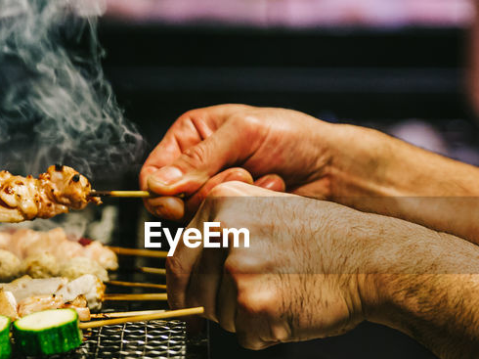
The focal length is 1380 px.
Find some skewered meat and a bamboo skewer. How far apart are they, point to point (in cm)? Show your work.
Skewered meat: pixel (11, 195), depth ≈ 84.4 cm
Bamboo skewer: pixel (142, 318), depth ≈ 80.3 cm
Difference across the image ≈ 11.2 cm
Depth difference = 84.4 - 80.3 = 4.1 cm
Distance = √(difference across the image² + depth difference²) = √(11.2² + 4.1²) = 11.9 cm
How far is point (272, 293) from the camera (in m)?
0.75
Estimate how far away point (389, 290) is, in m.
0.76
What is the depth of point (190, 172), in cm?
83.1
